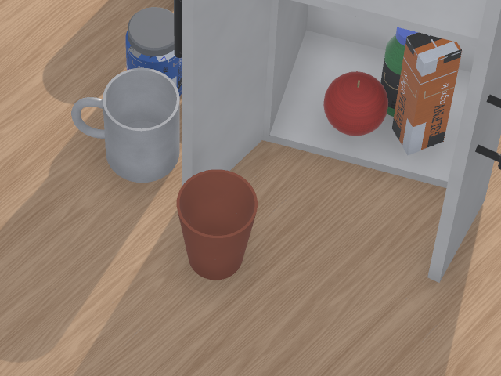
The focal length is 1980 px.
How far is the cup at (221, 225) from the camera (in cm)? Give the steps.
Actual size ≈ 7.7 cm
Endpoints: (178, 213), (249, 234)
Apparent size = √((249 − 178)² + (234 − 213)²) = 74 px
Depth = focal length × actual size / apparent size = 1980 × 7.7 / 74 = 206.0 cm
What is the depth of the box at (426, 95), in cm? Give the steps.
Actual size ≈ 5.9 cm
Endpoints: (397, 91), (451, 100)
Apparent size = √((451 − 397)² + (100 − 91)²) = 55 px
Depth = focal length × actual size / apparent size = 1980 × 5.9 / 55 = 212.4 cm
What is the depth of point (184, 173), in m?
2.112
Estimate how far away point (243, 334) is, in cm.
207.8
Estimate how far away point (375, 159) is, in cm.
218.4
